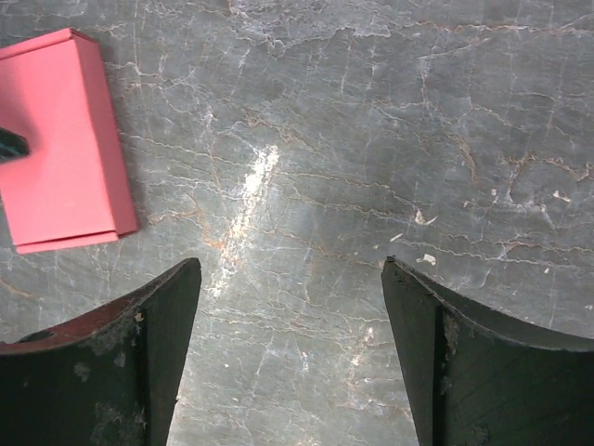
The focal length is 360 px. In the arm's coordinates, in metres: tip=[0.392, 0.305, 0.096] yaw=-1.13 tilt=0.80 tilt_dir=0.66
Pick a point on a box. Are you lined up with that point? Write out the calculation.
Box: at (67, 197)
Spot straight below the gripper: (318, 238)
Offset right in the image ~ -0.159 m
Offset up in the image ~ 0.027 m
Image right, in the arm's axes = (cos(yaw), sin(yaw)) = (cos(-1.13), sin(-1.13)) = (0.427, -0.904)
Image up, in the arm's axes = (-sin(yaw), cos(yaw)) = (0.904, 0.427)
Move = offset right * image right + offset up * image up = -0.159 * (0.427, -0.904) + 0.027 * (0.904, 0.427) = (-0.043, 0.155) m
New position = tip + move = (0.392, 0.305) + (-0.043, 0.155) = (0.349, 0.460) m
Distance to move = sqrt((-0.043)**2 + 0.155**2) = 0.161 m
Lined up (within 0.02 m)? 0.161 >= 0.02, so no
